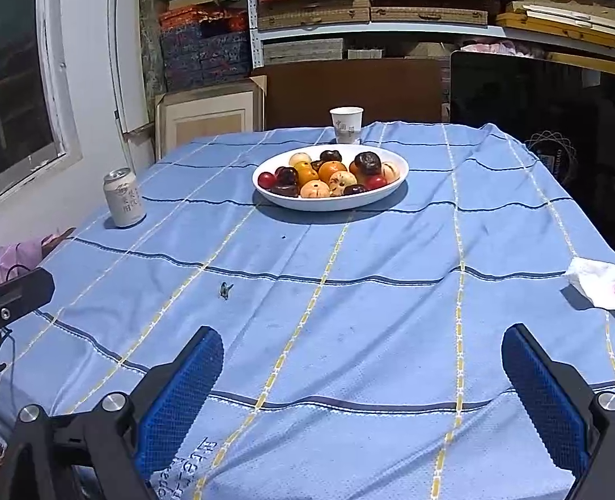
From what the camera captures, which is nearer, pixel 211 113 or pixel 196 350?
pixel 196 350

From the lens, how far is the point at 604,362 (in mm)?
207

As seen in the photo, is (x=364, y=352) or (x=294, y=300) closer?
(x=364, y=352)

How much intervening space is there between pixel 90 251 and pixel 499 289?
58.3 cm

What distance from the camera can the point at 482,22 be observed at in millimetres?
1148

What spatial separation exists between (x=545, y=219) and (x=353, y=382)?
0.354m

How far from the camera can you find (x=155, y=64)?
1.632m

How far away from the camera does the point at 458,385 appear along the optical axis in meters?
0.238

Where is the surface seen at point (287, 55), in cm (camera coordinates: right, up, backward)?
(-12.8, 92.8, -149.6)

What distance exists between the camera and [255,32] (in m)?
1.443

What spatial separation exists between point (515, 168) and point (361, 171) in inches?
12.34

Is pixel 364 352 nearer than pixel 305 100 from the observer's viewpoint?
Yes

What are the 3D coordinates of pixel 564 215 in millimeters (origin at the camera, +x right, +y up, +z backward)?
(356, 45, -391)

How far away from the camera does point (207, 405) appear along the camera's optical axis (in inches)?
10.08

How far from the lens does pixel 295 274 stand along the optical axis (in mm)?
395

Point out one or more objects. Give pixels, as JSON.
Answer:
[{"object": "plate", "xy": [395, 178]}]

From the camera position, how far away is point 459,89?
49.70 inches

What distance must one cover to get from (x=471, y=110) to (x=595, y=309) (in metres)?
1.299
